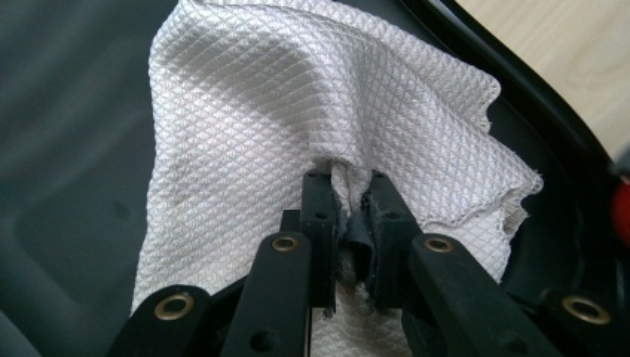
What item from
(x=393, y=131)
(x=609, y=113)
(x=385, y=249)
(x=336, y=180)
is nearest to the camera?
(x=385, y=249)

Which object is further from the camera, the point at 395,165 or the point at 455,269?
the point at 395,165

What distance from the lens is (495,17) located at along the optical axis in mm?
281

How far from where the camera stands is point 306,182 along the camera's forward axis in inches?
4.32

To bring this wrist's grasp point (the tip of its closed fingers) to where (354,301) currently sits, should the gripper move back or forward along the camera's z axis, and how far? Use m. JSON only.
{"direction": "back", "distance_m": 0.019}

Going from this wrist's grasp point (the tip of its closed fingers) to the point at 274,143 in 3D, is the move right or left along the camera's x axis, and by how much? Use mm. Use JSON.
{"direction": "left", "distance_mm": 27}

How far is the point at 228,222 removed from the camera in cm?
14.8

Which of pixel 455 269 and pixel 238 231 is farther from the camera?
pixel 238 231

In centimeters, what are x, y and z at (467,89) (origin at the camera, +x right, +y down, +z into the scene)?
(8.1, -4.7, 17.1)

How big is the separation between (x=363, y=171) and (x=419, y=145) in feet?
0.16

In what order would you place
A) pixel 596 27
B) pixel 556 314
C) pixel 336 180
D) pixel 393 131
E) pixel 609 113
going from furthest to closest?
1. pixel 596 27
2. pixel 609 113
3. pixel 393 131
4. pixel 336 180
5. pixel 556 314

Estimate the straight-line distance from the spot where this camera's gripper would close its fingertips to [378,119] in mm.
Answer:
42

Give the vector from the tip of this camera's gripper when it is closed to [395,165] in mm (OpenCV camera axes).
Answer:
(27, -13, 29)

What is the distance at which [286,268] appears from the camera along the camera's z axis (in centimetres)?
6.7

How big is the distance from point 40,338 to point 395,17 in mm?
392

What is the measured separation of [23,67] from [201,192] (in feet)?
0.83

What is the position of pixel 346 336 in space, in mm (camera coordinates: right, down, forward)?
(10, 49, 99)

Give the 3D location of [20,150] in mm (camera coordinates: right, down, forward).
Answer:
(-252, -24, 274)

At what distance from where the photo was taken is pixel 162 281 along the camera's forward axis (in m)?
0.14

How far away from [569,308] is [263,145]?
0.11 meters

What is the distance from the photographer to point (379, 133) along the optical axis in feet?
0.45

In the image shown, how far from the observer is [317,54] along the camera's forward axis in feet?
0.33

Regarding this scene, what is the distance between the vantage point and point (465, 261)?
0.07 m

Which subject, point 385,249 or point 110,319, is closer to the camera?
point 385,249

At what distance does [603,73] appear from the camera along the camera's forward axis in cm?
24.3

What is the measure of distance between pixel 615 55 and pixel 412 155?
0.23 metres
